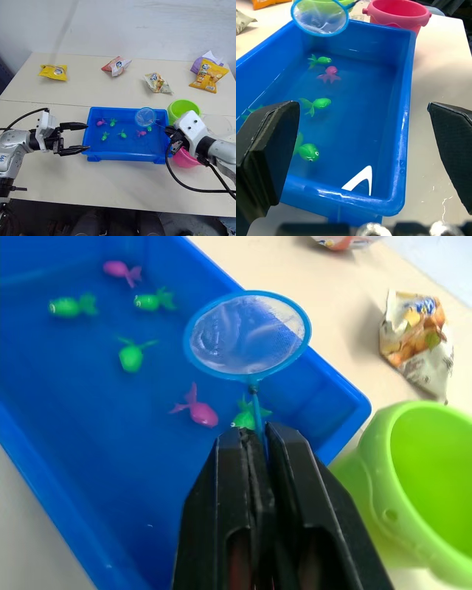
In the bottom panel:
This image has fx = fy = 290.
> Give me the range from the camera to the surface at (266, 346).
It's about 17.1 cm away.
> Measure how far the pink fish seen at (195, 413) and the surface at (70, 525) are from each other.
Best guess: 12.9 cm.
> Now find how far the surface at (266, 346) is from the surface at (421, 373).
Roughly 27.2 cm in a straight line.
